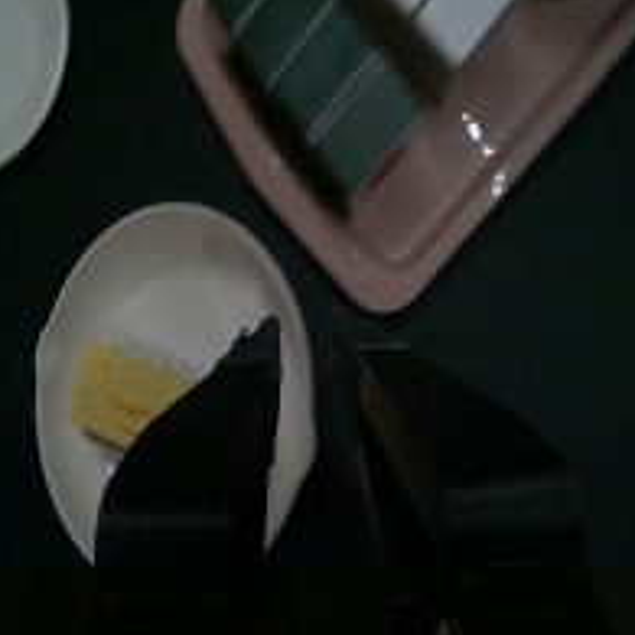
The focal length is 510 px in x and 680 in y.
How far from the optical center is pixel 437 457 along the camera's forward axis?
8.1 cm

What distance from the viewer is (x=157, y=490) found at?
0.075 m

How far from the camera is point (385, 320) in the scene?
0.232 meters

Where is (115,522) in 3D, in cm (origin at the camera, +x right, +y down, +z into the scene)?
(-2.8, 2.2, 7.1)

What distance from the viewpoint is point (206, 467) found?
79mm

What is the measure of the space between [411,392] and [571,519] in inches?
1.24

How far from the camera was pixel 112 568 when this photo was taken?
7.1 cm

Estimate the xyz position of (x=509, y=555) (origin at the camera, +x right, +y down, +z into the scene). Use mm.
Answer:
(27, 25, 74)

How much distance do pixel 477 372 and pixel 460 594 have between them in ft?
0.516

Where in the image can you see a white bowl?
(183, 288)

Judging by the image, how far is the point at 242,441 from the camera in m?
0.086

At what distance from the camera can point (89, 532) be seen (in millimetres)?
214

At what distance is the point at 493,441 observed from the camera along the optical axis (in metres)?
0.083
